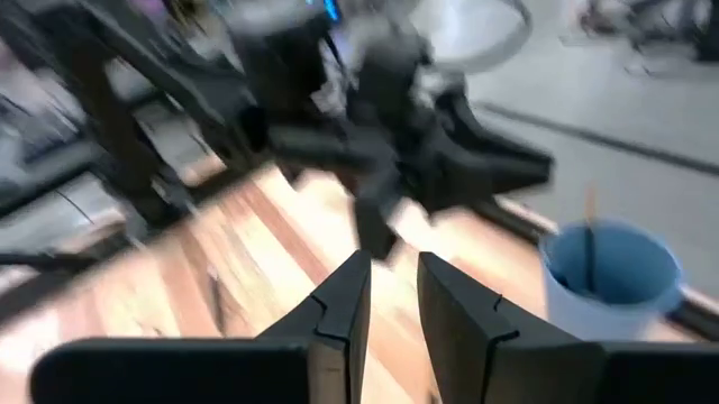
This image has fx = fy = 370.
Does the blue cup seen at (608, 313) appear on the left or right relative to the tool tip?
Right
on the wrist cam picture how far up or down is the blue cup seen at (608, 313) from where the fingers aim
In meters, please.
Down: 0.100 meters
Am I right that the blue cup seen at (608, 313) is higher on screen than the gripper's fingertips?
No
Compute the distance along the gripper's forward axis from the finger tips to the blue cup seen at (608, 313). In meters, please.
0.107 meters
